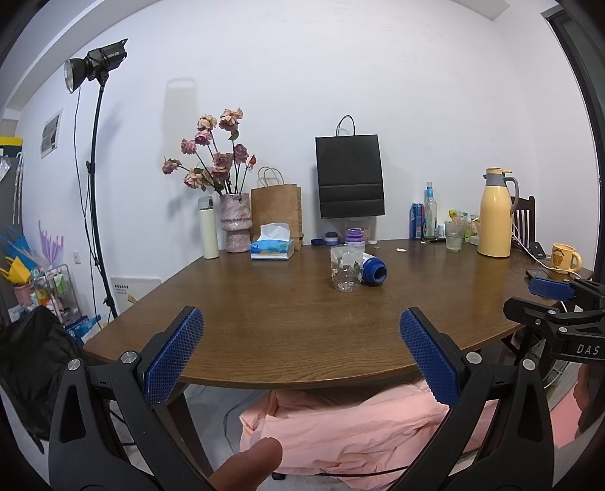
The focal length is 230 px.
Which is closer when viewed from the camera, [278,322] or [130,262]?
[278,322]

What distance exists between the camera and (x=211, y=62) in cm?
83.6

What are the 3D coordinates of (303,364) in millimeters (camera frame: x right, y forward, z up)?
(4, 266, -158)

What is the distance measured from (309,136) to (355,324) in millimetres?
807

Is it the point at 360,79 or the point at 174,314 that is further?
the point at 360,79

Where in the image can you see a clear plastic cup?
[346,268]

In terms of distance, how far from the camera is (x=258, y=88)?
0.873 metres

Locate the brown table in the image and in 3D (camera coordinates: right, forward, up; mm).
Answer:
(265, 321), at (-60, 379, -139)

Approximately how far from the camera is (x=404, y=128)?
0.908m

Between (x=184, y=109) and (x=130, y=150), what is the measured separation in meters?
0.367

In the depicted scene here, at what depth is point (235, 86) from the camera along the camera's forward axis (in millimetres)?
868

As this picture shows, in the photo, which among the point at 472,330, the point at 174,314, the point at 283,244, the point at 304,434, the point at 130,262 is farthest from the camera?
the point at 130,262

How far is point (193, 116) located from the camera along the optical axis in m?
0.890

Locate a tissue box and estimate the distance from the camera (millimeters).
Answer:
[272, 247], 760 millimeters

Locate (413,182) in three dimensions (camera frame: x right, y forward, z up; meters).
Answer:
(0.518, 0.956, 0.261)

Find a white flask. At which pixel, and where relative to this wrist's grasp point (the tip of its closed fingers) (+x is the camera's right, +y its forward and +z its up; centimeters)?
[209, 229], offset (-33.3, 67.7, 7.5)

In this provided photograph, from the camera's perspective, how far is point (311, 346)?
11.99 inches

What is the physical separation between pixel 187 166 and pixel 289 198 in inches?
19.81

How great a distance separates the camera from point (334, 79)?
0.867m

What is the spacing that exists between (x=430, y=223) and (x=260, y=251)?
2.462ft

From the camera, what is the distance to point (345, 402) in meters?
0.303
